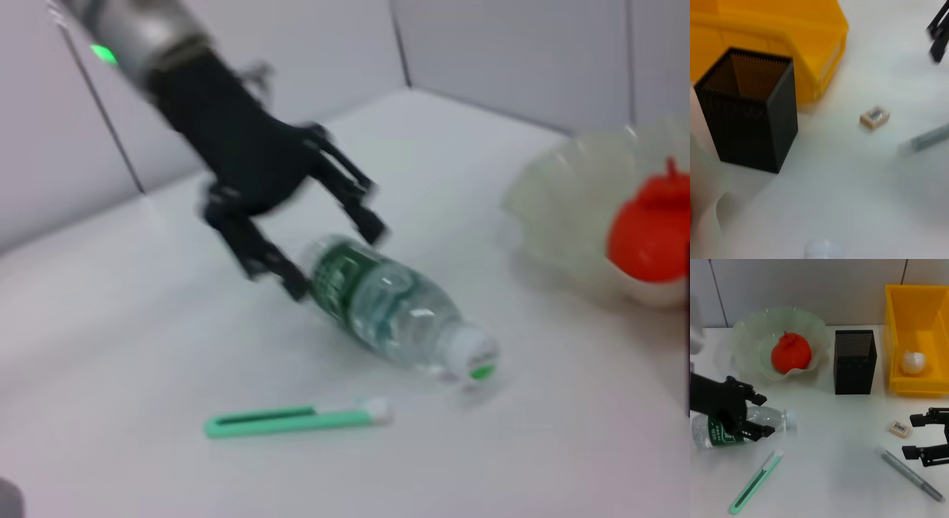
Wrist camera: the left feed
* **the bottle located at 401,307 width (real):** 6.4 centimeters
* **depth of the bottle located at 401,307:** 42.3 centimeters
